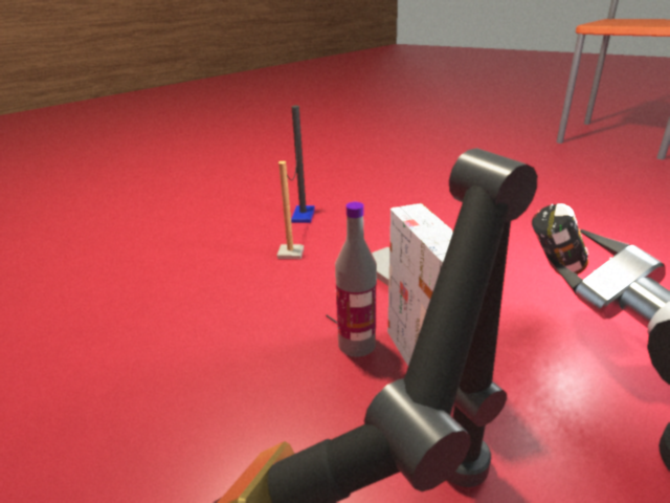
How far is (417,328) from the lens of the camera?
0.799 metres

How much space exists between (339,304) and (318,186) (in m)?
0.896

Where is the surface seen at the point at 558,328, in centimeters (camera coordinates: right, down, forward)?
(45.7, 15.7, 95.5)

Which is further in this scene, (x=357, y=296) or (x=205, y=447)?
(x=357, y=296)

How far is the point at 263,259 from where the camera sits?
1243mm

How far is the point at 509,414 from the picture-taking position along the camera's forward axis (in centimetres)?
77.0

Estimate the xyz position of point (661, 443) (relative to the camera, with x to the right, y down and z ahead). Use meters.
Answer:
(0.485, 0.286, 0.695)

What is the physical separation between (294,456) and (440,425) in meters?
0.129

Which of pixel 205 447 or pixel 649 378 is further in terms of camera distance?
pixel 649 378

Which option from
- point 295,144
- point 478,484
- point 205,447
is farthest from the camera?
point 295,144

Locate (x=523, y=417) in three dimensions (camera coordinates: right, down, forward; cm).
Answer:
(30.9, 27.1, 76.3)

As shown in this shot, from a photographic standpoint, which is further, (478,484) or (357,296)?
(357,296)

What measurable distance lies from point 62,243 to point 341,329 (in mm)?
954

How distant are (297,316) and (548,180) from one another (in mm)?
1123

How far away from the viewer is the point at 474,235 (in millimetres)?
418

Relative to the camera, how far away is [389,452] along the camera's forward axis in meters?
0.355

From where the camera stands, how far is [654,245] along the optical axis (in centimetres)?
123.3

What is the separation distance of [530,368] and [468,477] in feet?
0.958

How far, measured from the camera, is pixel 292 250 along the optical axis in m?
1.246

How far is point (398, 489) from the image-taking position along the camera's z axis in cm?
66.2

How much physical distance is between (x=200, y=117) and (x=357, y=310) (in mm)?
2183

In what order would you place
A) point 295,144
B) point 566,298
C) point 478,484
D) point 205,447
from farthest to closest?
point 295,144 → point 566,298 → point 205,447 → point 478,484

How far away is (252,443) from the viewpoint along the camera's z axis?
0.738m
